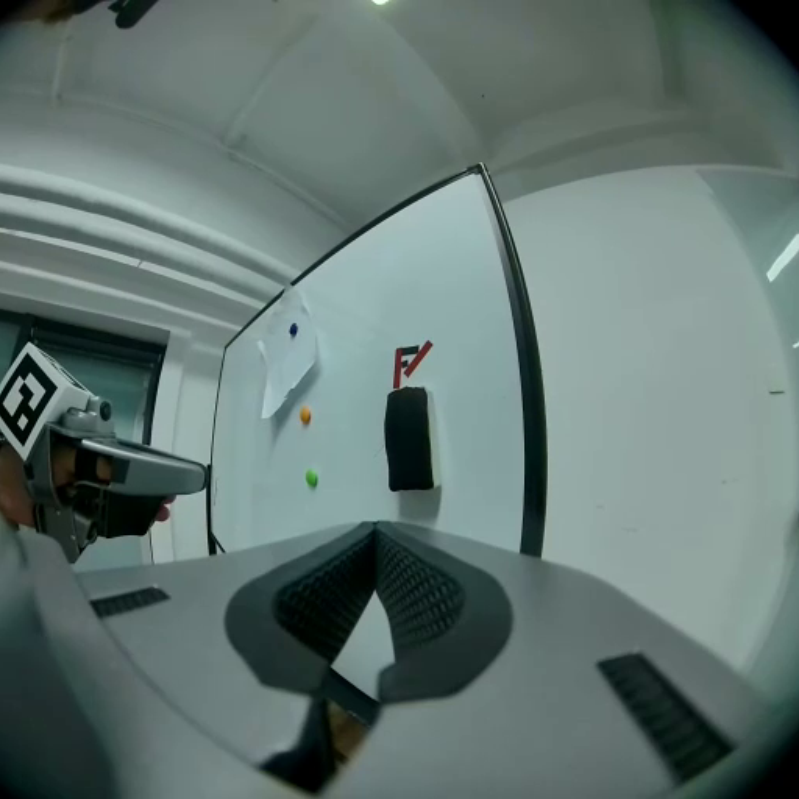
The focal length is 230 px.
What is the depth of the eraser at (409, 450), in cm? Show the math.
Real size ~ 11.4 cm
Edge pixels: (404, 387), (413, 491)
Size in pixels = sqrt((413 - 404)**2 + (491 - 387)**2) = 104 px
Distance from the camera = focal length * real size / size in pixels = 230 * 11.4 / 104 = 25.2 cm
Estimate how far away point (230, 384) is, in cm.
87.1
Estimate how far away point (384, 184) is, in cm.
157.4
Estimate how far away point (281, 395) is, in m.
0.492
